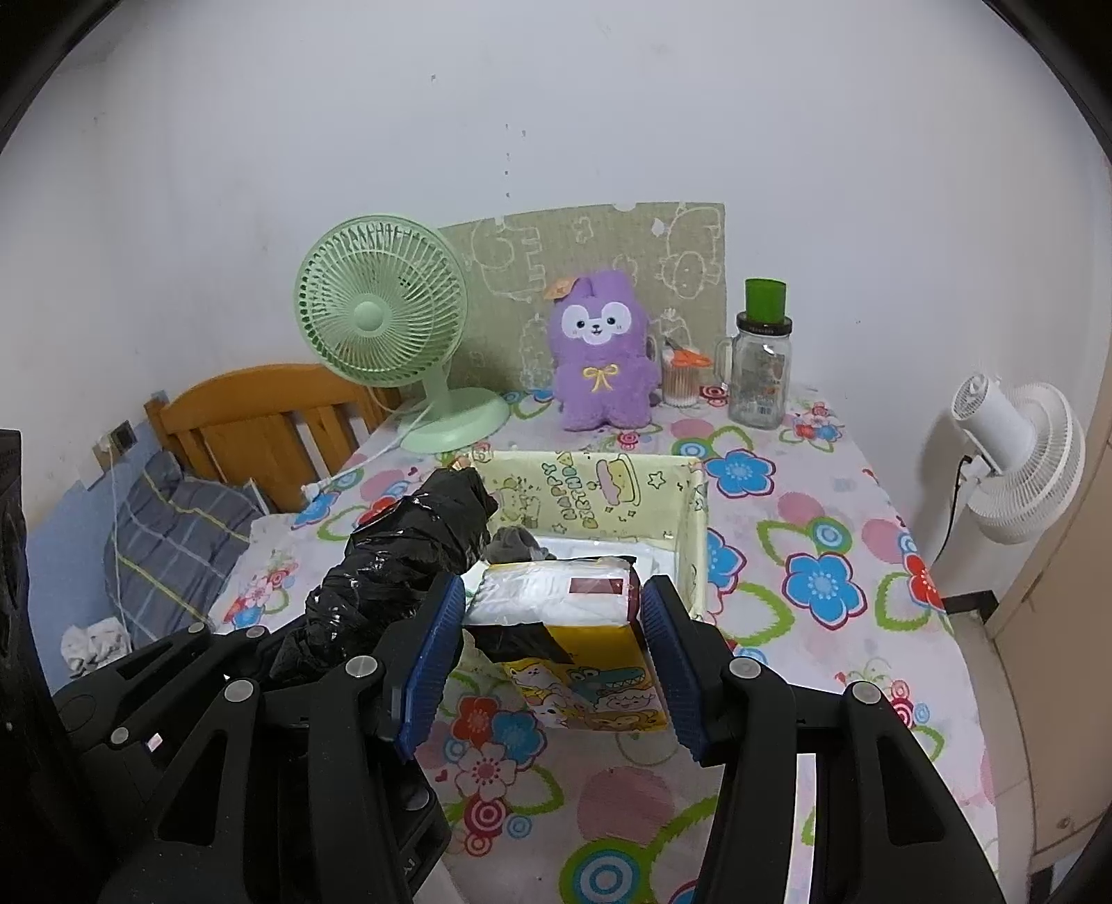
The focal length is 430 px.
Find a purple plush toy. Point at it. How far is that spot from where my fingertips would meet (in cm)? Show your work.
Where the fingertips would meet: at (556, 594), depth ~ 12.9 cm
Purple plush toy: at (608, 377), depth ~ 52.6 cm
Ahead = object depth - fingertip depth = 52.6 - 12.9 = 39.7 cm
Right of the fingertips ~ 6.9 cm
Down from the fingertips ~ -16.0 cm
Total distance = sqrt(ahead**2 + right**2 + down**2) = sqrt(39.7**2 + 6.9**2 + (-16.0)**2) = 43.4 cm
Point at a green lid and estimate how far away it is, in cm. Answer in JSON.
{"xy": [766, 296], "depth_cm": 42.6}
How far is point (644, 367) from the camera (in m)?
0.535
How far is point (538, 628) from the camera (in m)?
0.106
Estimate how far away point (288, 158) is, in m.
0.487
